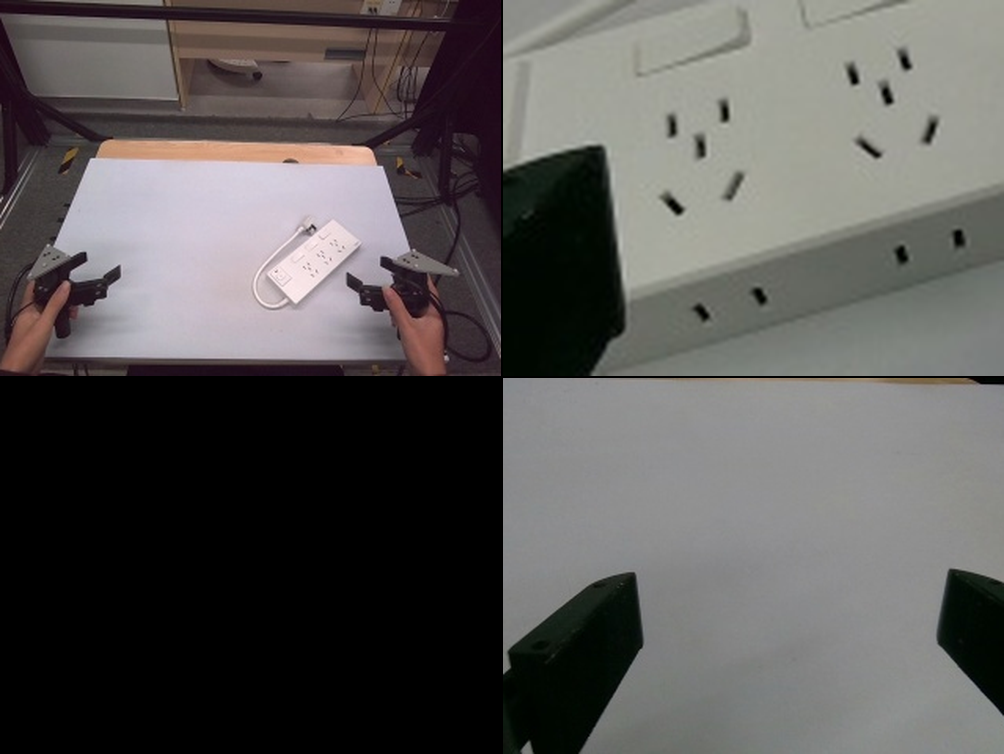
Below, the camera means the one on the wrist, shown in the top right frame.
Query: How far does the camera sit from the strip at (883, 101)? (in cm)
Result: 18.9 centimeters
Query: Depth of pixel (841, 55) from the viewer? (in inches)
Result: 7.8 inches
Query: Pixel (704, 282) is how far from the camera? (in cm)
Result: 17.6 centimeters
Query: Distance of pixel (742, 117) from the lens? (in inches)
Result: 7.7 inches
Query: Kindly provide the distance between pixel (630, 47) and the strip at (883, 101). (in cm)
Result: 7.1 centimeters
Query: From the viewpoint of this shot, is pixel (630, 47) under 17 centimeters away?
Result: no
